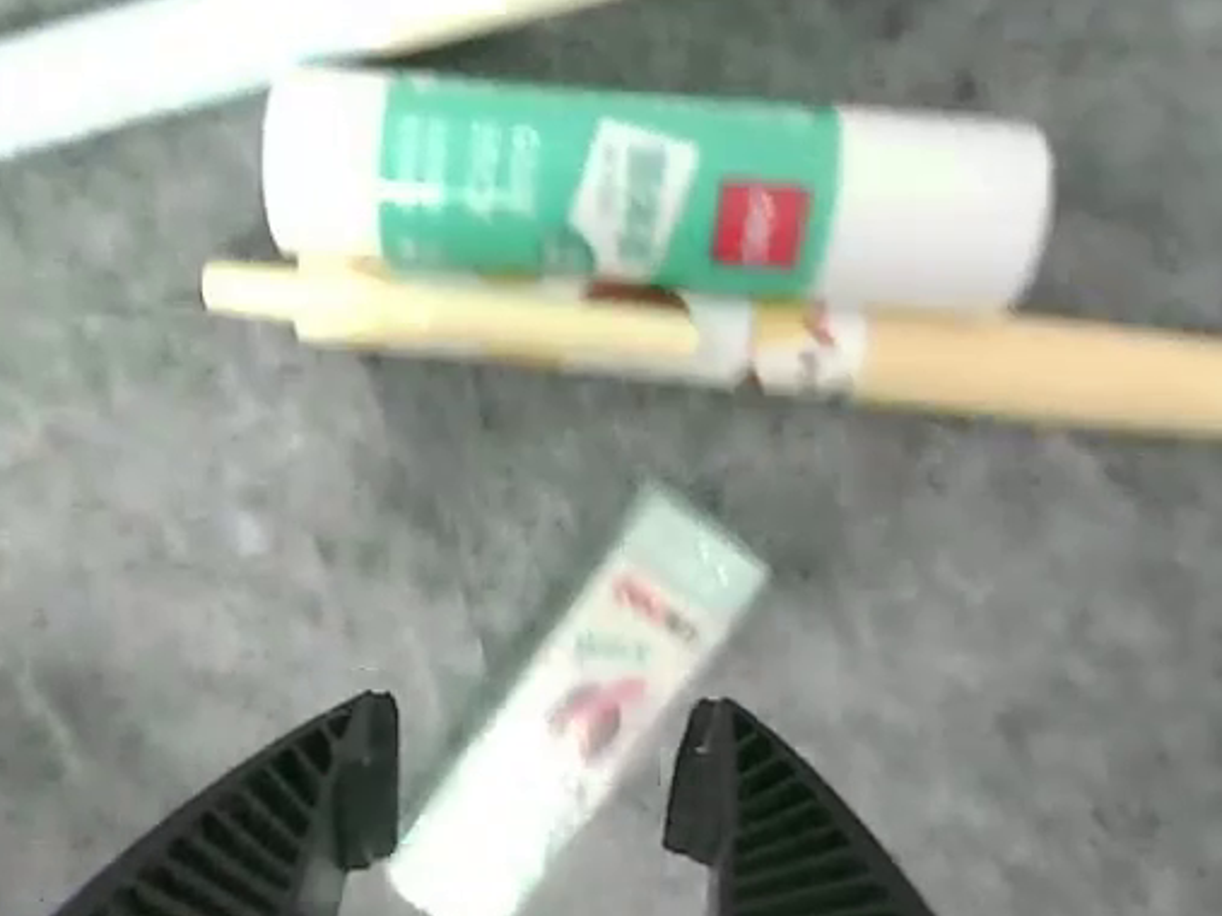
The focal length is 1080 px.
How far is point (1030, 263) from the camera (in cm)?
12.1
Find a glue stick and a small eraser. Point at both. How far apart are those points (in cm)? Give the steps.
Glue stick: at (661, 194), depth ≈ 12.1 cm
Small eraser: at (661, 603), depth ≈ 13.6 cm
Offset across the image ≈ 4.6 cm
Depth offset = 13.6 - 12.1 = 1.5 cm
Distance = √(offset across the image² + depth offset²) = √(4.6² + 1.5²) = 4.8 cm
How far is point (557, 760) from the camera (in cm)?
14.0
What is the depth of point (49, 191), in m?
0.137
